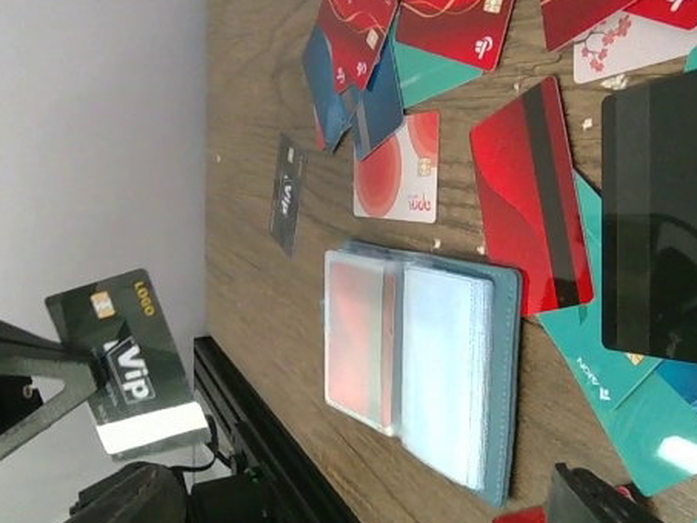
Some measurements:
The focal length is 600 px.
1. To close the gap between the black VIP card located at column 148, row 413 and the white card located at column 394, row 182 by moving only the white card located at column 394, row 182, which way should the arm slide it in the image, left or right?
left
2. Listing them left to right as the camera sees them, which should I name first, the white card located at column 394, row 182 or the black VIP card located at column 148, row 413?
the black VIP card
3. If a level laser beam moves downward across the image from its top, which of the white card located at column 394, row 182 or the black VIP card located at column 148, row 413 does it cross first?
the white card
